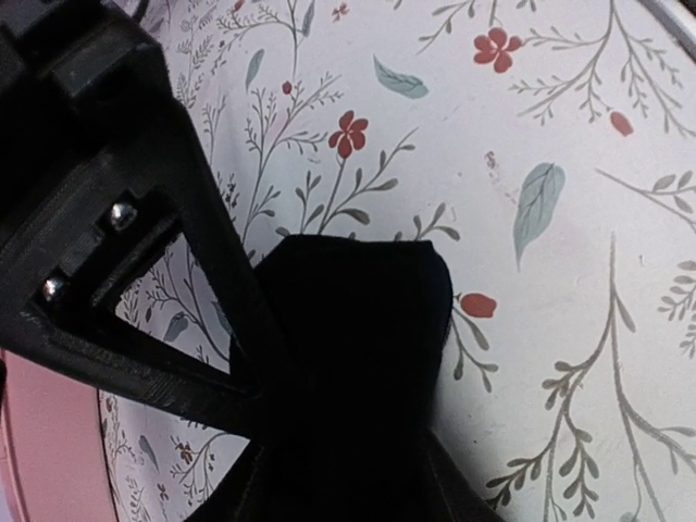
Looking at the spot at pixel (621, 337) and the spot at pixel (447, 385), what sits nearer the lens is the spot at pixel (621, 337).
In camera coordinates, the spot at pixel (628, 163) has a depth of 81 mm.
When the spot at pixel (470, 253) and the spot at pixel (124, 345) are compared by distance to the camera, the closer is the spot at pixel (124, 345).
